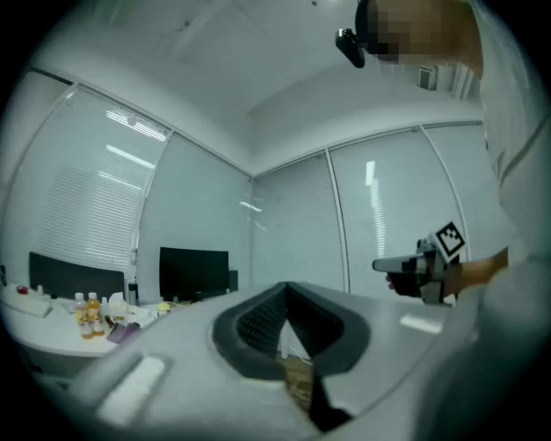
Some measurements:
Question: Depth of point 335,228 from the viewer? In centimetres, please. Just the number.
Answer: 119.3

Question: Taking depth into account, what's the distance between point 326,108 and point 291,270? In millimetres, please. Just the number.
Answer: 2208

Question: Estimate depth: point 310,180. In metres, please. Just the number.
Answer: 1.445

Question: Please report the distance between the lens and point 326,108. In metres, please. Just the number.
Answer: 1.468

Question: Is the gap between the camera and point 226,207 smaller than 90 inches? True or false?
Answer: true

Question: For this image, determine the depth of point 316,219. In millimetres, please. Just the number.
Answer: 1316

